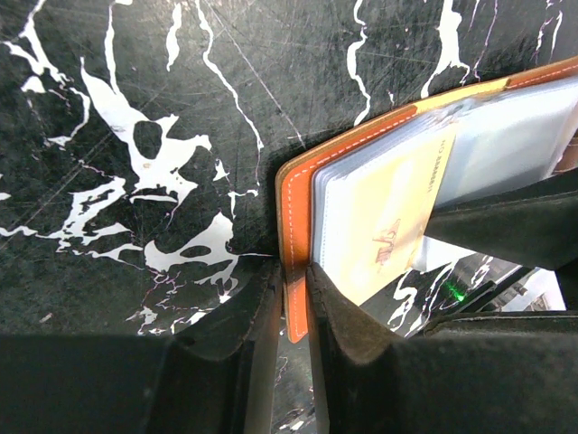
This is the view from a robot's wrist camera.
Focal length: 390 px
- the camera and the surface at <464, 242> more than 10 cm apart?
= yes
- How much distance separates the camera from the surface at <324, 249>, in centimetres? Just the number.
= 13.5
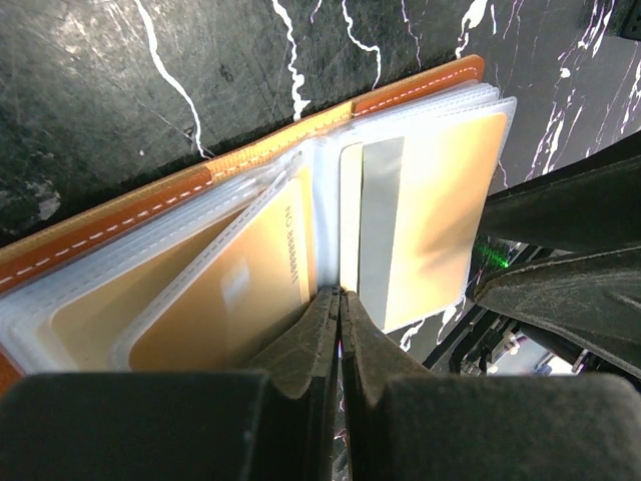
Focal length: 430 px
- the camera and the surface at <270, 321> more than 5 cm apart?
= yes
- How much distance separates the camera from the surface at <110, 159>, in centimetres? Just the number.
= 8.1
